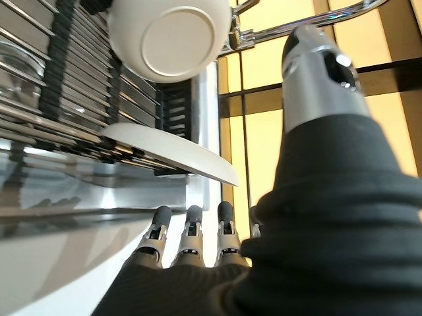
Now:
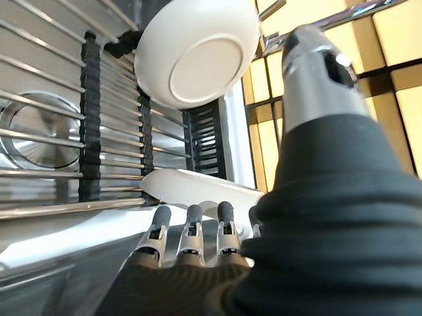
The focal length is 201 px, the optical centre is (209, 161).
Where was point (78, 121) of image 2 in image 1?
[41, 60]
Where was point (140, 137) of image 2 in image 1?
[107, 97]
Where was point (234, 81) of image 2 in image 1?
[206, 61]
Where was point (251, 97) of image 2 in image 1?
[225, 87]
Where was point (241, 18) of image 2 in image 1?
out of view
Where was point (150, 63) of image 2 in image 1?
[123, 22]
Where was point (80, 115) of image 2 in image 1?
[44, 54]
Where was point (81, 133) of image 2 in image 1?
[43, 72]
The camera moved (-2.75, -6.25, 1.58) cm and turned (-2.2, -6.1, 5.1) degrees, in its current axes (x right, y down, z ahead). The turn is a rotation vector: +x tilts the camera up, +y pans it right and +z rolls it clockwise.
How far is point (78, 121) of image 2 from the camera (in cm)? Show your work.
In image 1: (41, 60)
Lens distortion: small
Without the rotation = (41, 60) rotated by (2.2, 6.1, -5.1) degrees = (64, 72)
Shift in y = 72 − 121 = -49 px
Pixels from centre = 72 − 161 = -89 px
Depth = (focal length × move down − pixels from centre × move ahead) / shift = (201 × (-6.25) − (-89) × 1.58) / (-49) = (-1256.25 − (-140.62)) / (-49) = -1115.63 / (-49) = 22.8 cm
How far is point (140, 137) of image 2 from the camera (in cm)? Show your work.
In image 1: (107, 97)
Lens distortion: small
Without the rotation = (107, 97) rotated by (2.2, 6.1, -5.1) degrees = (126, 100)
Shift in y = 100 − 137 = -37 px
Pixels from centre = 100 − 161 = -61 px
Depth = (focal length × move down − pixels from centre × move ahead) / shift = (201 × (-6.25) − (-61) × 1.58) / (-37) = (-1256.25 − (-96.38)) / (-37) = -1159.87 / (-37) = 31.3 cm
